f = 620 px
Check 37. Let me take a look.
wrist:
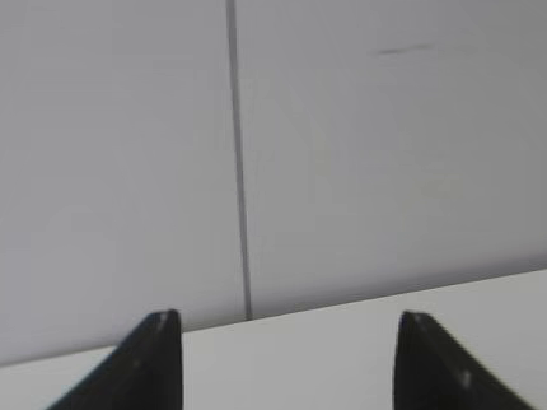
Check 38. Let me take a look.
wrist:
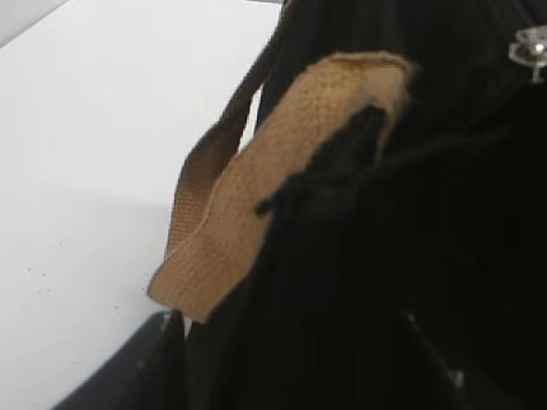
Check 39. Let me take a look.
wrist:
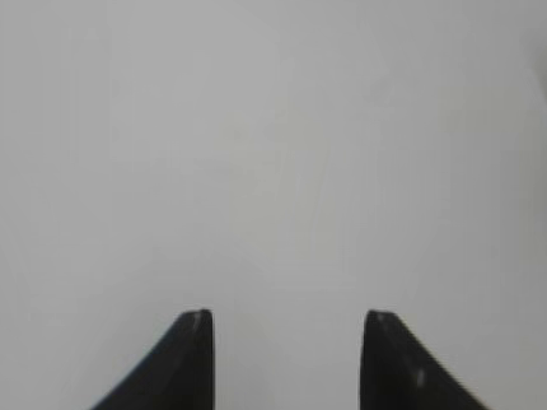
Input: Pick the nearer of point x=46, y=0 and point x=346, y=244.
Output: point x=346, y=244
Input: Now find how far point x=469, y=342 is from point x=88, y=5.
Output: 42.4 cm
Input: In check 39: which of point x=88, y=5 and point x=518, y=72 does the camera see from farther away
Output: point x=88, y=5
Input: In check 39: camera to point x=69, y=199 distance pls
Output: 40.0 cm
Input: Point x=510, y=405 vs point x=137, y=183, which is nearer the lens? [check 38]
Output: point x=510, y=405
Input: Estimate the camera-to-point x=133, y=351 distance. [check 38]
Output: 9.9 cm
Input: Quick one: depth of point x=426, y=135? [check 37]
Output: 52.4 cm
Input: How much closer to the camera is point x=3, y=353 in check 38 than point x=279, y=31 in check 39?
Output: 25.2 cm
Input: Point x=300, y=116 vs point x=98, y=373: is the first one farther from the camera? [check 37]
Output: yes
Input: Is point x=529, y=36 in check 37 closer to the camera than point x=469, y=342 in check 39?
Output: no
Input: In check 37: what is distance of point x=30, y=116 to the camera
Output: 44.2 cm
